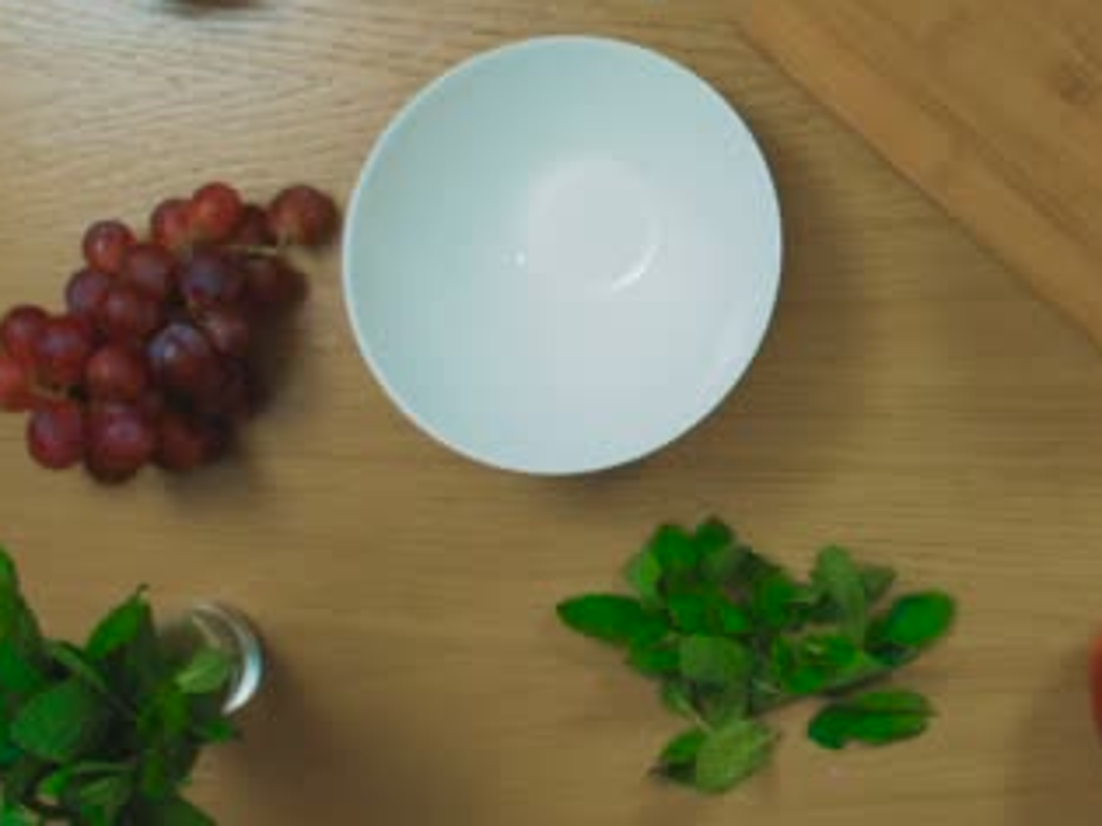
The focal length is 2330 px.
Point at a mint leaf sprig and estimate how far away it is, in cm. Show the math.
Position in the image: (760, 649)
Edge pixels: (557, 614), (911, 663)
Apparent span = sqrt((911 - 557)^2 + (663 - 614)^2) = 357 px
Actual span ≈ 13.7 cm
Distance = focal length * actual span / apparent span = 2330 * 13.7 / 357 = 89.4 cm
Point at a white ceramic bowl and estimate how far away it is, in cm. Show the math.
Position in the image: (561, 253)
Edge pixels: (393, 400), (736, 113)
Apparent span = sqrt((736 - 393)^2 + (400 - 113)^2) = 447 px
Actual span ≈ 17.7 cm
Distance = focal length * actual span / apparent span = 2330 * 17.7 / 447 = 92.3 cm
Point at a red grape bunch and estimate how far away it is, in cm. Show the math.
Position in the image: (155, 334)
Edge pixels: (29, 446), (316, 190)
Apparent span = sqrt((316 - 29)^2 + (446 - 190)^2) = 385 px
Actual span ≈ 14.8 cm
Distance = focal length * actual span / apparent span = 2330 * 14.8 / 385 = 89.6 cm
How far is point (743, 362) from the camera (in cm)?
89.2
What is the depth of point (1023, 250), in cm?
91.5
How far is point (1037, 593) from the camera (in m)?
0.916
